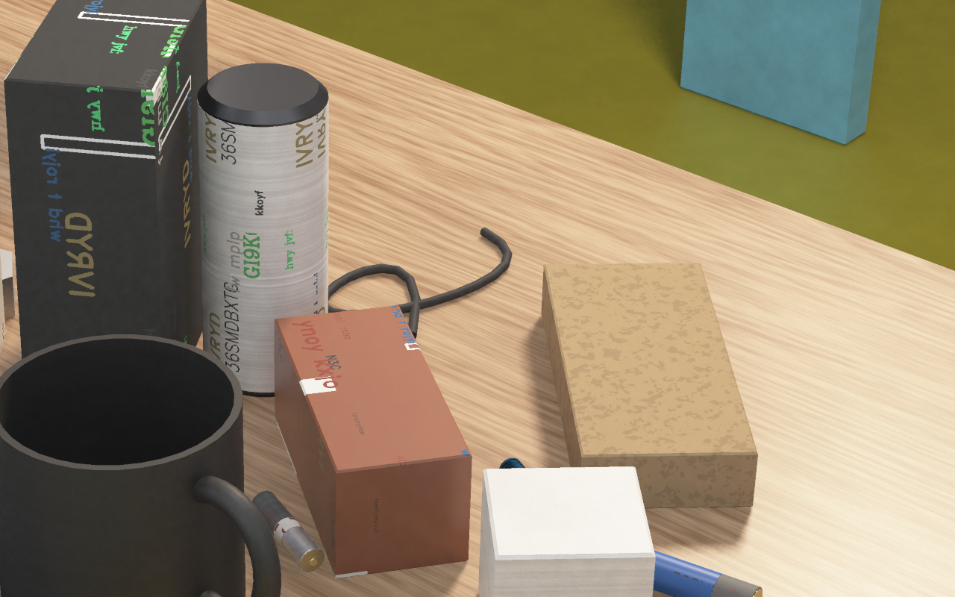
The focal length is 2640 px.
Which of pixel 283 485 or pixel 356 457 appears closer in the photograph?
pixel 356 457

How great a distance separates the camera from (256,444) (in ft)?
3.54

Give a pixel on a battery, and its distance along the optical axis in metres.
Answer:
(289, 532), 1.010 metres

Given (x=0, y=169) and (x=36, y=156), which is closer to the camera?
(x=36, y=156)

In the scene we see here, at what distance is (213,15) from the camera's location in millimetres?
1447

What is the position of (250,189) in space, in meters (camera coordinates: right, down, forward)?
(-0.091, -0.044, 1.057)

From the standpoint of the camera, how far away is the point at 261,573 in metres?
0.91

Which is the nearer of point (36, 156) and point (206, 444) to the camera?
point (206, 444)

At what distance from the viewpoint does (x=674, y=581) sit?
3.249ft

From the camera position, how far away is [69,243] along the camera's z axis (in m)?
1.05

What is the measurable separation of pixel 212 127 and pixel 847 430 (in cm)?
29.3

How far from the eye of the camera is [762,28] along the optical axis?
3436 mm

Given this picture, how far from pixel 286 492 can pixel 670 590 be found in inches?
6.43

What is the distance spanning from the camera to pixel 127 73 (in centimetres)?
102.8

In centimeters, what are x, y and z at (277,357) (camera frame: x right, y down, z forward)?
(-8.2, 2.4, 107.4)

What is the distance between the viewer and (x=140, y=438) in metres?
1.00

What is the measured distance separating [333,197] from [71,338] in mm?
225

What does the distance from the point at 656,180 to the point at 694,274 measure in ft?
0.47
